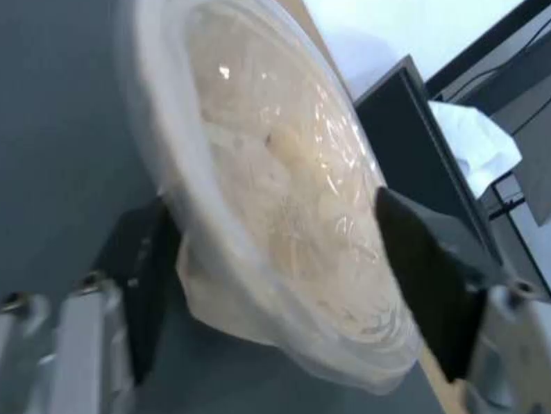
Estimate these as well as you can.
Of the spot at pixel (134, 153) and the spot at pixel (507, 0), the one sitting further away is the spot at pixel (507, 0).
The spot at pixel (493, 169) lies at roughly 414 millimeters from the camera.
The range from the camera to the spot at pixel (540, 270) is 2260 millimeters.
The depth gap between the spot at pixel (205, 347) and the farther spot at pixel (527, 255) is 2139 millimeters.
